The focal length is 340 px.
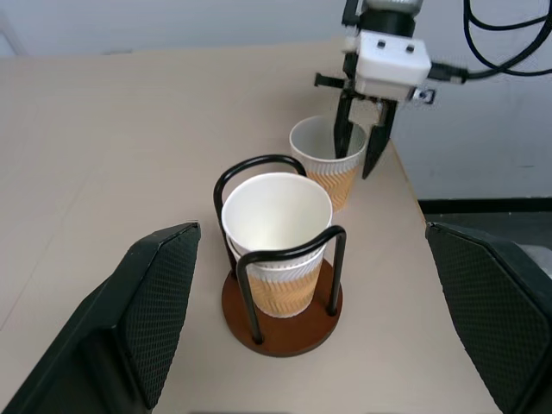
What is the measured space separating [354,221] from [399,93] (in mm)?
144

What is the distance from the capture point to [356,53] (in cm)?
25.4

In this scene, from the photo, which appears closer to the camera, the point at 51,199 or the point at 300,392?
the point at 300,392

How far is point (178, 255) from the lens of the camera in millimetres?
86

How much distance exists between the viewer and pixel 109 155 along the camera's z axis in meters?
0.45

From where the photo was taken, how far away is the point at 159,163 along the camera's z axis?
16.90 inches

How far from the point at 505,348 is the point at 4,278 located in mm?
414

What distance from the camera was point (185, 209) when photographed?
1.229 ft

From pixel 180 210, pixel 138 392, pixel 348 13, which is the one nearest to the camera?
pixel 138 392

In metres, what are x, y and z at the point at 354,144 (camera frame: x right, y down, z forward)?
(0.077, -0.063, 0.333)

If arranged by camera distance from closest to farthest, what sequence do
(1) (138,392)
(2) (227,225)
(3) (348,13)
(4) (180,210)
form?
(1) (138,392)
(2) (227,225)
(3) (348,13)
(4) (180,210)

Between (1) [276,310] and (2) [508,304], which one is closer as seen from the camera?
(2) [508,304]

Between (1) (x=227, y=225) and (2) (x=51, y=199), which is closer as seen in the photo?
(1) (x=227, y=225)

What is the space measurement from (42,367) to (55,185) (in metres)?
0.43

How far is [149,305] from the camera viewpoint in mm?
68

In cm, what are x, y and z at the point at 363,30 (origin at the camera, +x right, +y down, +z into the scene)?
(7.0, -14.3, 27.0)

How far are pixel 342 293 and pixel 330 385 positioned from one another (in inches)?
2.95

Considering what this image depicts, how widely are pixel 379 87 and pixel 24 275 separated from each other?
0.37 m

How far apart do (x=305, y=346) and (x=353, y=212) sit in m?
0.15

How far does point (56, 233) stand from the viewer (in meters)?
0.37

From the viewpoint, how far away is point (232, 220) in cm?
23.6

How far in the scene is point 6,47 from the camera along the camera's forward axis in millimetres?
793

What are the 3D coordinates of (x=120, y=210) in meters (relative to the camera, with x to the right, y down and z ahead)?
(-0.176, 0.001, 0.382)
